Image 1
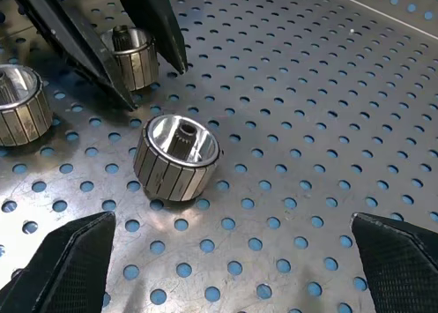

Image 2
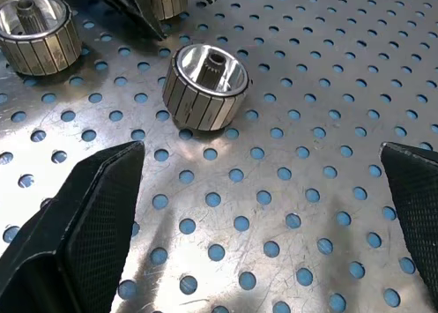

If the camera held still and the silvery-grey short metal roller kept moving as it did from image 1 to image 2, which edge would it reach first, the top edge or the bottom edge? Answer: the top edge
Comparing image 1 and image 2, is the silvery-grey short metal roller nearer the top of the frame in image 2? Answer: yes
